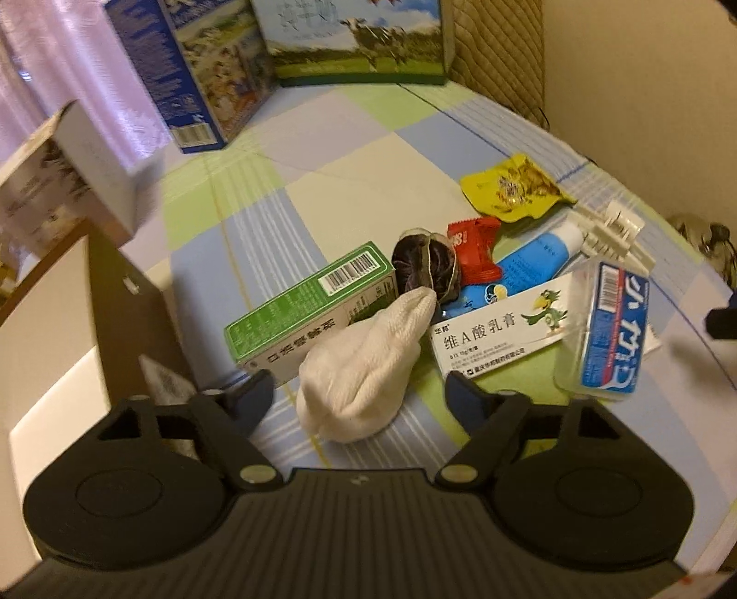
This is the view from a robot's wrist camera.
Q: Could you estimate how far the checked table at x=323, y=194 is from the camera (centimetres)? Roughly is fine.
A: It's 32 cm away.
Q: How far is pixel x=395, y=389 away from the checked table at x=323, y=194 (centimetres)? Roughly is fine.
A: It's about 22 cm.
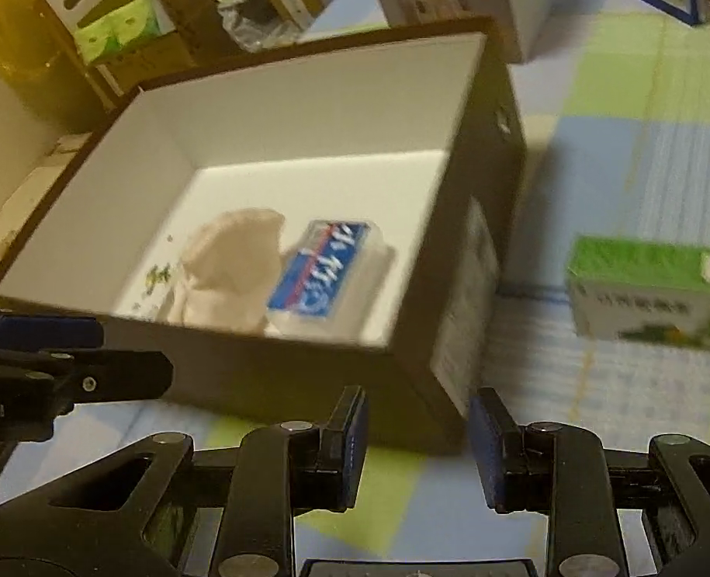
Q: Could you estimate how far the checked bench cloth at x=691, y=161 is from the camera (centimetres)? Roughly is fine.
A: It's 34 cm away.
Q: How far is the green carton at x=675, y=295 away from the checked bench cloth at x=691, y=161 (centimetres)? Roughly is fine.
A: It's about 15 cm.
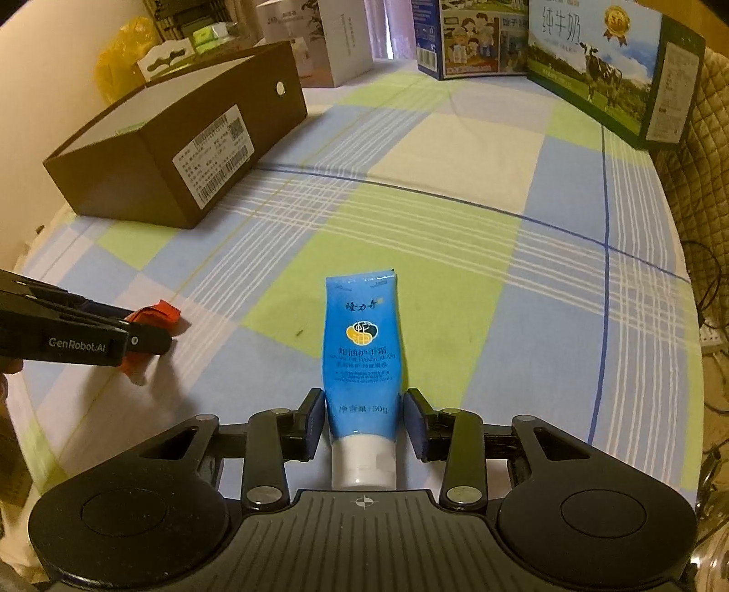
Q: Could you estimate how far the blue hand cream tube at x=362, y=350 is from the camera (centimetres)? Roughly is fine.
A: It's 15 cm away.
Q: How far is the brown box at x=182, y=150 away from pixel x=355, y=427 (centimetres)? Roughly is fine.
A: It's about 27 cm.
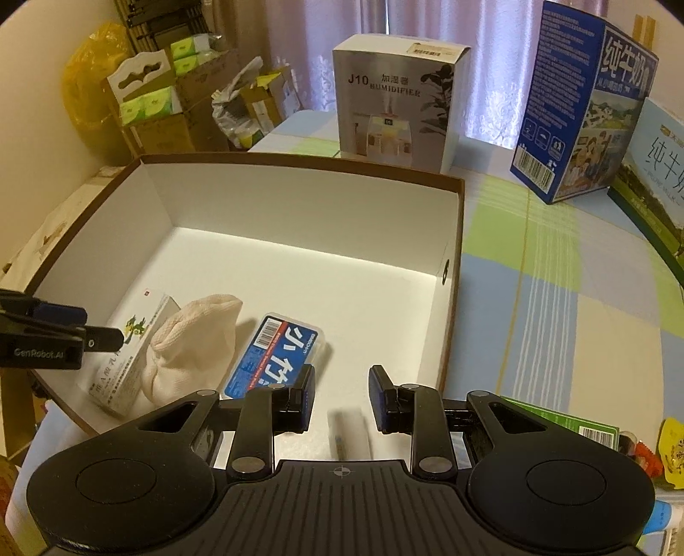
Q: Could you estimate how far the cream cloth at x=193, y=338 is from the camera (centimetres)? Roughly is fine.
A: It's 21 cm away.
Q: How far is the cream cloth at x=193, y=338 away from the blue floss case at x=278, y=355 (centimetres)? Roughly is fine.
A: It's about 6 cm.
